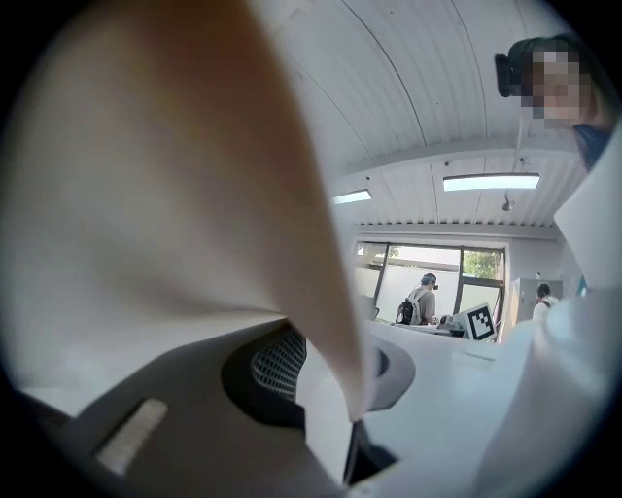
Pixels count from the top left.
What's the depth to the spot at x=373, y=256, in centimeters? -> 361.9 cm
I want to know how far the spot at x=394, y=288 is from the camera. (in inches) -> 118.5 in
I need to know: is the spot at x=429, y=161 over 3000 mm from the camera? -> no
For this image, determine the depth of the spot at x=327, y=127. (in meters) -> 1.517 m
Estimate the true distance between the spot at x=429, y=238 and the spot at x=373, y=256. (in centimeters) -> 139.8 cm
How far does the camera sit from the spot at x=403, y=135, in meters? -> 1.254 m
